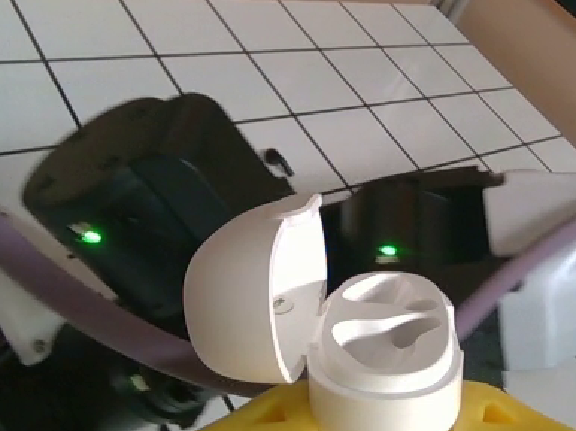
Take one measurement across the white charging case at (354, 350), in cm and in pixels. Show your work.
Physical span ~ 4.4 cm
Edges: (209, 240), (451, 424)
Span in the image = sqrt((451 - 209)**2 + (424 - 240)**2) = 304 px
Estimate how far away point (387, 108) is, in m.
0.668
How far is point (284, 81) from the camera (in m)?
0.621
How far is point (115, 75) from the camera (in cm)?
51.8
